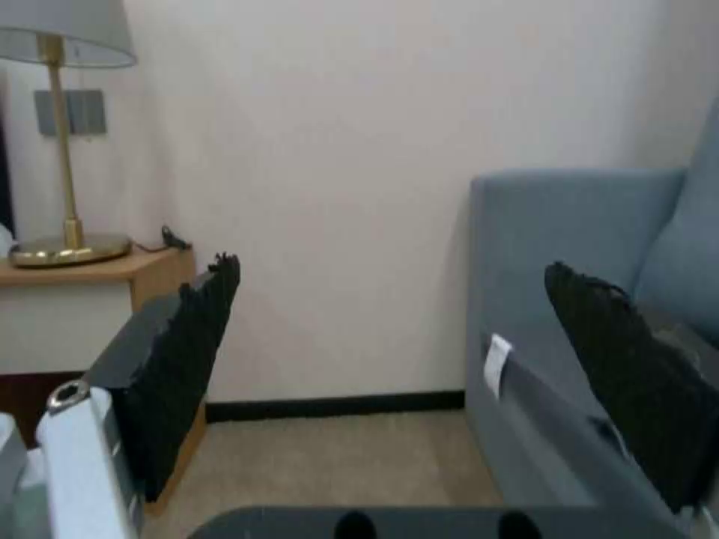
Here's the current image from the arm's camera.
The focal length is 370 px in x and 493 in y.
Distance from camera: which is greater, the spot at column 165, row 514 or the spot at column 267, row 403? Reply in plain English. The spot at column 267, row 403 is the more distant one.
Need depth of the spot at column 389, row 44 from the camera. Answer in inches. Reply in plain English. Maybe 40.7 inches.
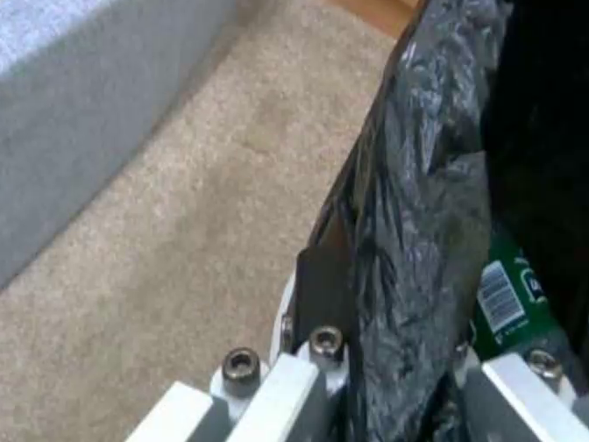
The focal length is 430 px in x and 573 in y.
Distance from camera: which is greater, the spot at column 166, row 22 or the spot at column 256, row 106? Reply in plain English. The spot at column 256, row 106 is the more distant one.
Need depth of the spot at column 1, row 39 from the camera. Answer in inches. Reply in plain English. Maybe 12.3 inches.
